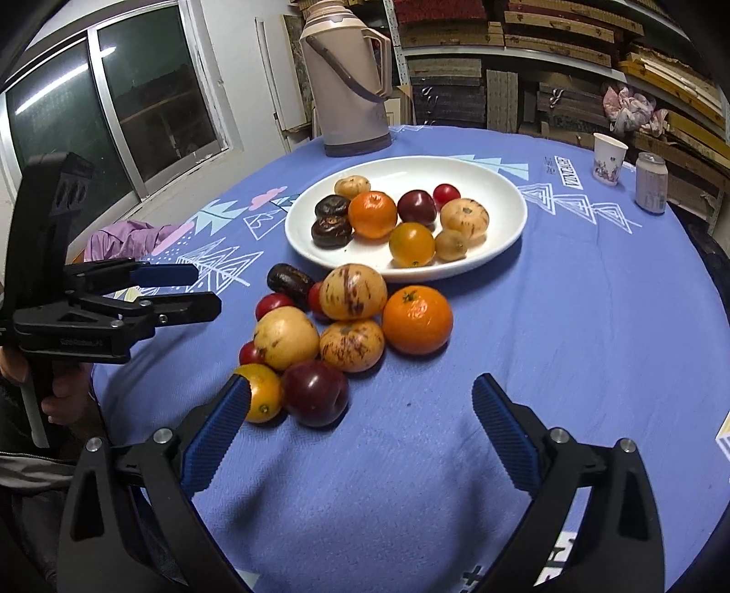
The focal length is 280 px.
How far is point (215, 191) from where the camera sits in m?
1.24

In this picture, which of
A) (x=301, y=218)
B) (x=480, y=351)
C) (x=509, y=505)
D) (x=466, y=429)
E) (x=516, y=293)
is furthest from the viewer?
(x=301, y=218)

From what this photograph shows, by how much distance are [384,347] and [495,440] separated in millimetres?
113

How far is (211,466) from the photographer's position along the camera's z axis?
7.2 centimetres

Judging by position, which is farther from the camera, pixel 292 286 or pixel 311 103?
pixel 311 103

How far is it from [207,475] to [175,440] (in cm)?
1.6

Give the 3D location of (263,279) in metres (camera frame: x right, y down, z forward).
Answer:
(-0.100, -0.021, 0.276)

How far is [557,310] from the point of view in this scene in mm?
182

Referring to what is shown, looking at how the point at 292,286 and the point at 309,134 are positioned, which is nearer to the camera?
the point at 292,286

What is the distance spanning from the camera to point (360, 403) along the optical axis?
0.544 ft

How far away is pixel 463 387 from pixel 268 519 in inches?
5.61

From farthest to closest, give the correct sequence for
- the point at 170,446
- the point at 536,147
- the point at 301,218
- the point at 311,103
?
1. the point at 311,103
2. the point at 536,147
3. the point at 301,218
4. the point at 170,446

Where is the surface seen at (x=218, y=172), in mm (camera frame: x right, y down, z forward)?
(-745, -670, 1225)

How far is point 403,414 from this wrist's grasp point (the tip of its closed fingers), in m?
0.05

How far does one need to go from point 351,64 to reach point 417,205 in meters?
0.41

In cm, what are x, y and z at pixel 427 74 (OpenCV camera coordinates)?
(34.1, -116.2, 106.1)

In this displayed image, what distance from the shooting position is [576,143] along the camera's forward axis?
34.26 inches

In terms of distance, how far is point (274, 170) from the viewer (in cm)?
56.4

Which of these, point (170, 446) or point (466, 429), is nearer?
point (170, 446)

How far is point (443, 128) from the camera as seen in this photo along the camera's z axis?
0.59m

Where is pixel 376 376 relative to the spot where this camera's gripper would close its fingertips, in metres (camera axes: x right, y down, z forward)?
(0.009, 0.013, 0.049)

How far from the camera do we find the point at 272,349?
16.3 centimetres

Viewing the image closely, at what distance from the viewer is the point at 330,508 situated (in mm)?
120

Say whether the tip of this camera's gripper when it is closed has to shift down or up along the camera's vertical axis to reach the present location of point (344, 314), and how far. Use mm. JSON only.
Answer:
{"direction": "up", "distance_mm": 28}

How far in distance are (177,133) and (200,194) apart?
389 millimetres

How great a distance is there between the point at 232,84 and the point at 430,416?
1669mm

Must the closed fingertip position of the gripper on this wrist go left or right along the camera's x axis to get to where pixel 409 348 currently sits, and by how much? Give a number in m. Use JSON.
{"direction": "right", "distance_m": 0.029}
